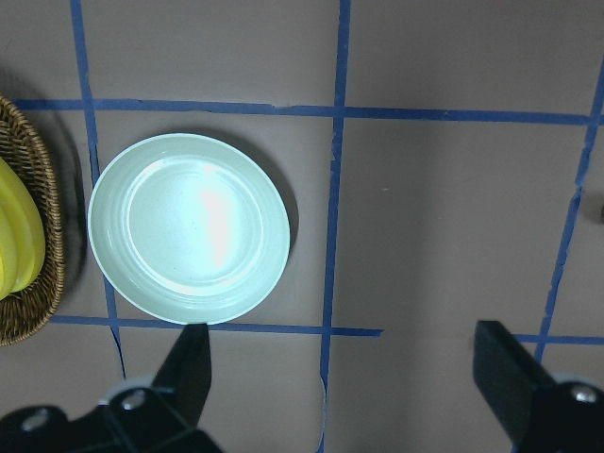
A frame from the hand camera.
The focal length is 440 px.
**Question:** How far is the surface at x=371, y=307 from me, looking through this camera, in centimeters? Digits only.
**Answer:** 47.5

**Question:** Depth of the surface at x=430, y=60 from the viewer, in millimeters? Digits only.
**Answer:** 397

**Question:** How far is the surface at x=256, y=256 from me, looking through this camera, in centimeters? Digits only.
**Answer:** 44.8

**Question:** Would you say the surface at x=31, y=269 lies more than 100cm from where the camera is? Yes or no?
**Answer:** No

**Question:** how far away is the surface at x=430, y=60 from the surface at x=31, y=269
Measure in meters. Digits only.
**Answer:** 0.427

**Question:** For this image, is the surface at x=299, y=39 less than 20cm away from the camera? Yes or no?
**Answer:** No

